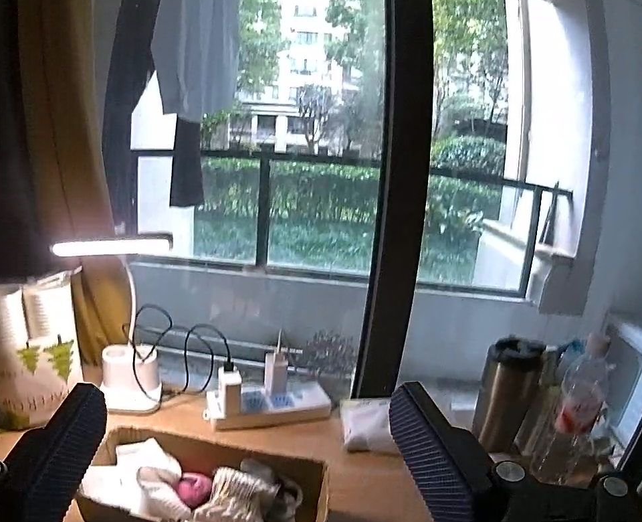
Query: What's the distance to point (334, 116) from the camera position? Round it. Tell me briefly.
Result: The camera is 73 centimetres from point (334, 116).
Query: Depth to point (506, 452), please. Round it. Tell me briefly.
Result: Maybe 53 centimetres.
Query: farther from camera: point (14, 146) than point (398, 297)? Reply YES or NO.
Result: NO
